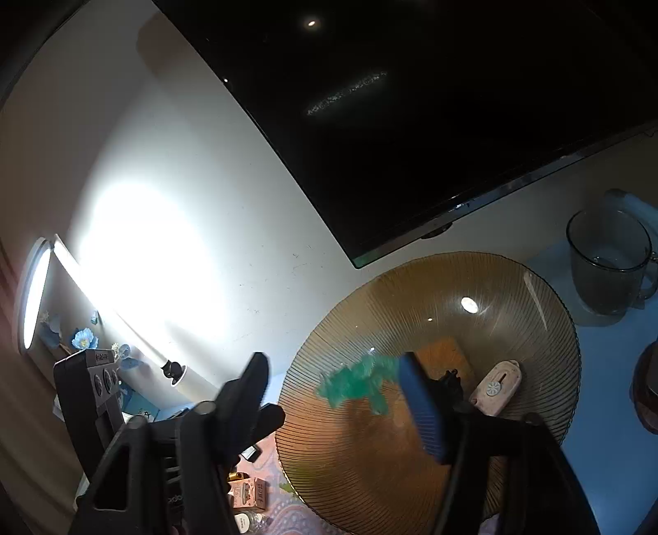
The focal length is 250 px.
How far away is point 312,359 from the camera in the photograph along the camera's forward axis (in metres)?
0.284

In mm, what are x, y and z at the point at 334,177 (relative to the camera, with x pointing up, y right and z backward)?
(68, 2, -142)

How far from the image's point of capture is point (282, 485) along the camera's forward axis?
226 millimetres

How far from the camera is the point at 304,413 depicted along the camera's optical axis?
0.241m

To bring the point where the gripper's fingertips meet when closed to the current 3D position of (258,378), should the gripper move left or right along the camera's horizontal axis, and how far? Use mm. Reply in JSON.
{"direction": "left", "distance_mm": 30}

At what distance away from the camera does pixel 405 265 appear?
11.33 inches

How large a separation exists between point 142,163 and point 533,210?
1.640 feet

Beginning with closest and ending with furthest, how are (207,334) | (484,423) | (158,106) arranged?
(484,423)
(158,106)
(207,334)

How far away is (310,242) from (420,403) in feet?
0.754

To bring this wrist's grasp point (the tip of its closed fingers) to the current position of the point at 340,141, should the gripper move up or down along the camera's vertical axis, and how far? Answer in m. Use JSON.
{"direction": "up", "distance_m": 0.124}

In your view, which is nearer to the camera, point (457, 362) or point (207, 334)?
point (457, 362)

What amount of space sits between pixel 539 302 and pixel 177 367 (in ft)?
1.528

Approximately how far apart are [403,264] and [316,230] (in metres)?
0.108

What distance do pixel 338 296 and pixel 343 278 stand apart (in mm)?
27

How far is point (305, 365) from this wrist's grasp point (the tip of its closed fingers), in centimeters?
15.8

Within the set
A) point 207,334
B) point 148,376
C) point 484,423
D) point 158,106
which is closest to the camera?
point 484,423

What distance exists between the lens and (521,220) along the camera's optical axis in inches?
9.59

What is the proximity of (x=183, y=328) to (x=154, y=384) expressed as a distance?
30.0 cm

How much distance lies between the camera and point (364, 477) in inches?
7.05

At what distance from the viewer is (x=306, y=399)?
0.834 feet

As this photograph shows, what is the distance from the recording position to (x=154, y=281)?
1.060 feet

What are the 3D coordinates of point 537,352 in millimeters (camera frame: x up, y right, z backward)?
(-52, 171, -154)

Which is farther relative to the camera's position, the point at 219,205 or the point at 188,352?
the point at 188,352

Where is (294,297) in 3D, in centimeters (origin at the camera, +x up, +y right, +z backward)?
(-0.9, -4.8, -32.6)

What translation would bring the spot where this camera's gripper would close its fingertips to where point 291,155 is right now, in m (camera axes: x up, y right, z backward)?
(0.118, -0.025, -0.006)

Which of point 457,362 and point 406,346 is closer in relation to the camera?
point 457,362

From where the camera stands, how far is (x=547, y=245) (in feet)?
0.841
